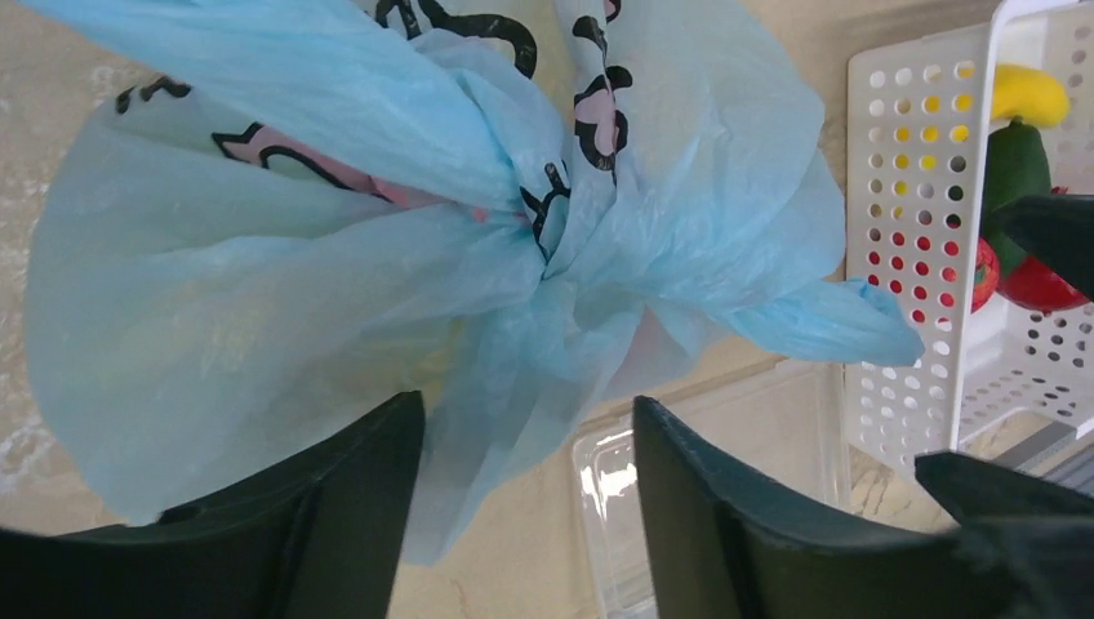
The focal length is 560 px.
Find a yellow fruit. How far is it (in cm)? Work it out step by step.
Pixel: (1032, 93)
Edge pixels: (1028, 122), (1035, 69)
Apparent size = sqrt((1035 - 1028)^2 + (122 - 69)^2) = 53 px
True size: about 3.1 cm
Depth = focal length * true size / apparent size = 560 * 3.1 / 53 = 32.8 cm
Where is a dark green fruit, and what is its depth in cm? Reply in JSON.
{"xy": [1017, 168], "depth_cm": 33.4}
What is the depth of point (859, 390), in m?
0.382
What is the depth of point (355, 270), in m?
0.131
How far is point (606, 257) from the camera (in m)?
0.130
